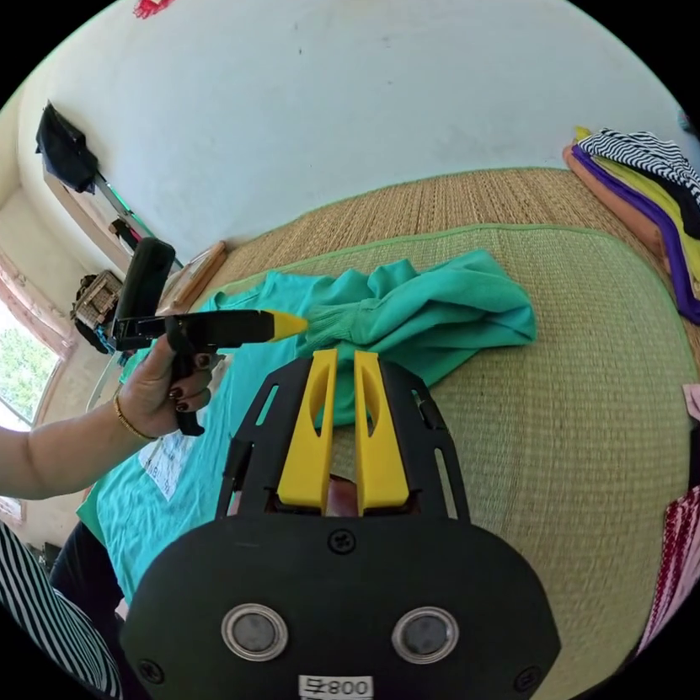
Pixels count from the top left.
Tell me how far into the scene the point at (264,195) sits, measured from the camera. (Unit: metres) 1.000 metres
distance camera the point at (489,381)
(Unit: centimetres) 27.5 centimetres
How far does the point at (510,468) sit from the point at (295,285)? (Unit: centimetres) 62.6 centimetres
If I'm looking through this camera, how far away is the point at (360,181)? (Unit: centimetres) 84.2 centimetres
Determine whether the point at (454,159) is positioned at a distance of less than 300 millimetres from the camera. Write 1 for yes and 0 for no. 0
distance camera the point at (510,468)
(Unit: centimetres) 20.6 centimetres
